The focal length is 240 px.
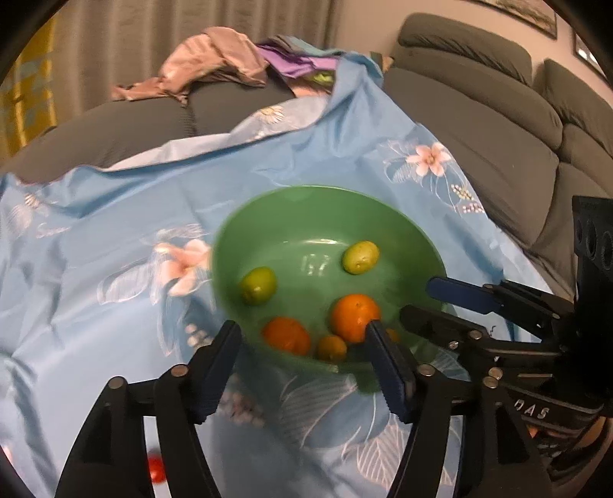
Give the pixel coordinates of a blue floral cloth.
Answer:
[96,238]

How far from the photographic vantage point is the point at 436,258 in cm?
19.9

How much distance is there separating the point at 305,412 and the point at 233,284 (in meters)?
0.129

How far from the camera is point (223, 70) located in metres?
0.386

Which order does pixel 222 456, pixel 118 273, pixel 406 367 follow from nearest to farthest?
pixel 406 367 → pixel 222 456 → pixel 118 273

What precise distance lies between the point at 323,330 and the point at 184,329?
0.423ft

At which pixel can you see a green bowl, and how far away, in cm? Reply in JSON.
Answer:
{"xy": [307, 190], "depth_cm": 25.8}

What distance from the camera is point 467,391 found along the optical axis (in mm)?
60

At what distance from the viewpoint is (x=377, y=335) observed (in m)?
0.100

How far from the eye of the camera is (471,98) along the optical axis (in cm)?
48.9

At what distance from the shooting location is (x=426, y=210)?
42.2cm

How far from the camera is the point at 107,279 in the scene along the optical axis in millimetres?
192

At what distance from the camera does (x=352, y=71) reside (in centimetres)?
45.5

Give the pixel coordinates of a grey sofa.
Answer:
(498, 126)

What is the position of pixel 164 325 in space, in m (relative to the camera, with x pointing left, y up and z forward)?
(0.145, -0.065, 0.205)

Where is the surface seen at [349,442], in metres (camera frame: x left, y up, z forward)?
(-0.036, -0.144, 0.147)

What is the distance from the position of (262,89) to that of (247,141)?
0.167 metres

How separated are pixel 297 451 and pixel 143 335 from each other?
183mm

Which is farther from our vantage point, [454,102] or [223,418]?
[454,102]

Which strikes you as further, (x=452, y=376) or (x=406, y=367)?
(x=452, y=376)
